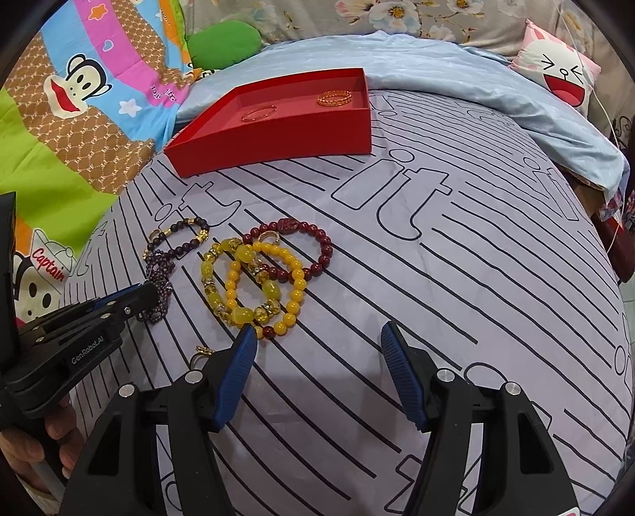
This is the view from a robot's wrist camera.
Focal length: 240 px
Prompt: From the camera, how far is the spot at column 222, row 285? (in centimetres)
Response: 16.7 cm

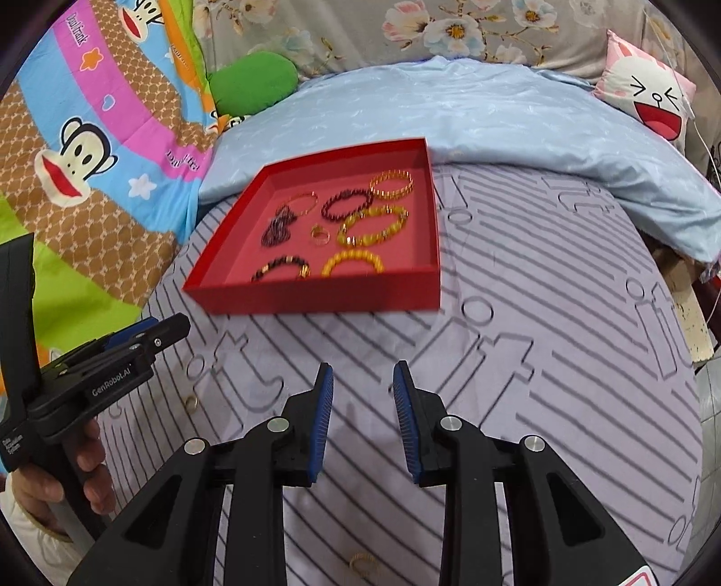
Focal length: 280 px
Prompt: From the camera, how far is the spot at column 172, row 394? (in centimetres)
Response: 22.4 cm

